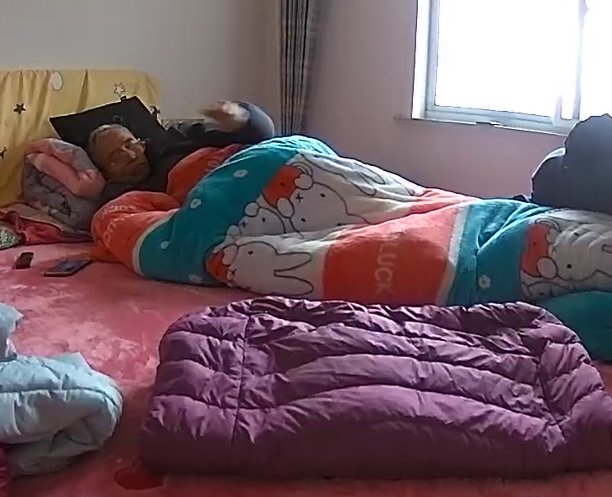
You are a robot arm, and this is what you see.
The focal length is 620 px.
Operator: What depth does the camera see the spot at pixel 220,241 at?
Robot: Roughly 1159 mm.
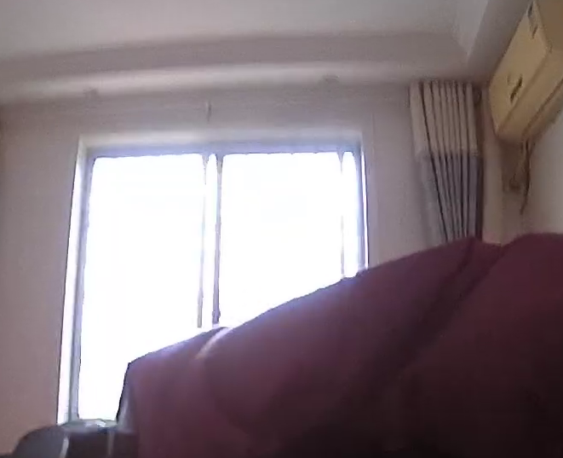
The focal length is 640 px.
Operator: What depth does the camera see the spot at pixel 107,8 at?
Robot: Roughly 2296 mm.
